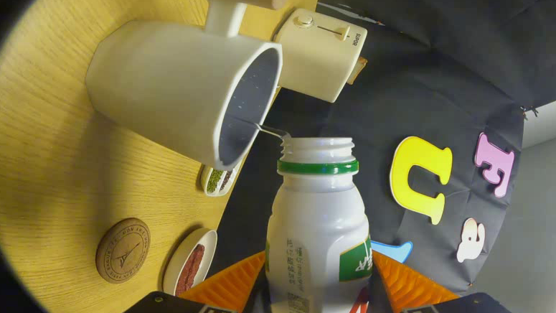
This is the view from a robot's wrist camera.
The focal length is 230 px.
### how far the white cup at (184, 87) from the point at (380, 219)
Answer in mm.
769 millimeters.

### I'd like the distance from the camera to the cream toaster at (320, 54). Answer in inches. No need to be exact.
14 inches.

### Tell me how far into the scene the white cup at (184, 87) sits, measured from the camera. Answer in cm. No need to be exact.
8 centimeters.

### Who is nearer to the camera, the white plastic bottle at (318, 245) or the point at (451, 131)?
The white plastic bottle at (318, 245).

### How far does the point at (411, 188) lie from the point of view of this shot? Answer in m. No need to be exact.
0.70 meters.

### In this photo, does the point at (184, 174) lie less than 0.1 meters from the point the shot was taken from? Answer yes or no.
No.

